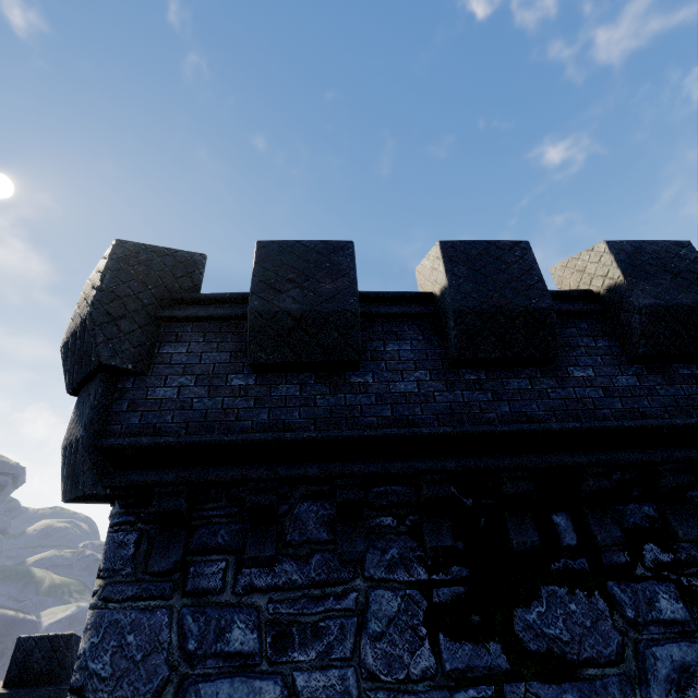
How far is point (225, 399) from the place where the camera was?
426 cm

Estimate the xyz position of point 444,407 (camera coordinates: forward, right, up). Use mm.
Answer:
(4344, 1188, -726)

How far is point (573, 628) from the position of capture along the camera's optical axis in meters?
3.76

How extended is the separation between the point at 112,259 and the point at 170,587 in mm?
3979

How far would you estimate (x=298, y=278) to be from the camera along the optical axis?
14.8 feet

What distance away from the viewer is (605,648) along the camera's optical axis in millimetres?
3689

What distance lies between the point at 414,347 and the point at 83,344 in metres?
4.18

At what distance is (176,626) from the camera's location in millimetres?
3605

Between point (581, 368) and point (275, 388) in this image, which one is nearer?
point (275, 388)

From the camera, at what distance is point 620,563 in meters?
4.07

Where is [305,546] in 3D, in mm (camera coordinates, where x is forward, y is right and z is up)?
(3994, -493, -2265)

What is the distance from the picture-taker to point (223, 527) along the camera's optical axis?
404 centimetres

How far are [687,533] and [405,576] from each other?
3.35 m

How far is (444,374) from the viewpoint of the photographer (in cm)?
455

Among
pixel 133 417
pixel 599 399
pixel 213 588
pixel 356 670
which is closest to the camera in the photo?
pixel 356 670

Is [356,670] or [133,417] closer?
[356,670]

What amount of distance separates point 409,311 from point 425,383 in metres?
1.06

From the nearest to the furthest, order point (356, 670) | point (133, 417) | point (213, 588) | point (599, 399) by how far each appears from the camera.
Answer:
point (356, 670) → point (213, 588) → point (133, 417) → point (599, 399)

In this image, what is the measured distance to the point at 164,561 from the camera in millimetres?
3709

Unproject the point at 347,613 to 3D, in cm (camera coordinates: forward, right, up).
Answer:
(372, -2, -282)

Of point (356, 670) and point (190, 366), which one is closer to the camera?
point (356, 670)

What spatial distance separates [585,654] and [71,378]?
6.83 metres

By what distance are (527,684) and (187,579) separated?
12.1ft
